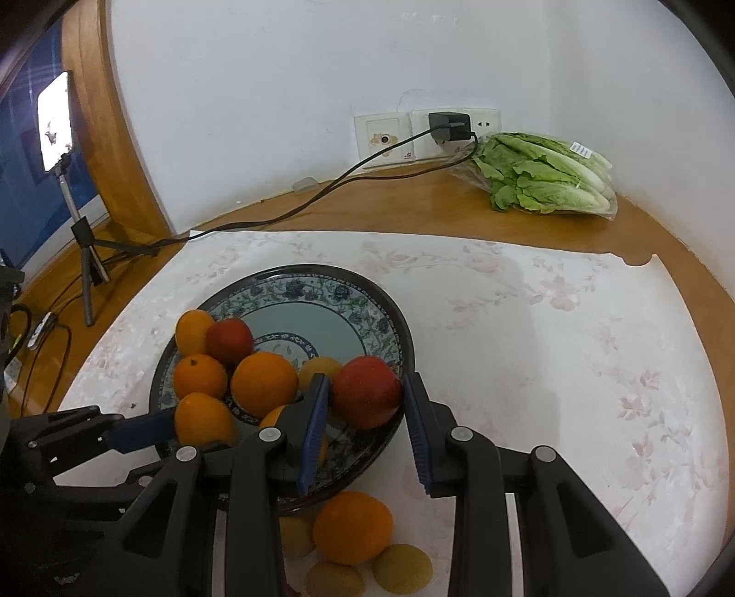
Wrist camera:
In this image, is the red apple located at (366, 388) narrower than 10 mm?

No.

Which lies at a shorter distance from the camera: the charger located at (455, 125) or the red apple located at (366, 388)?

The red apple.

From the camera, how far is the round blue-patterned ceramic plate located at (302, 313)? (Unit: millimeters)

About 198 mm.

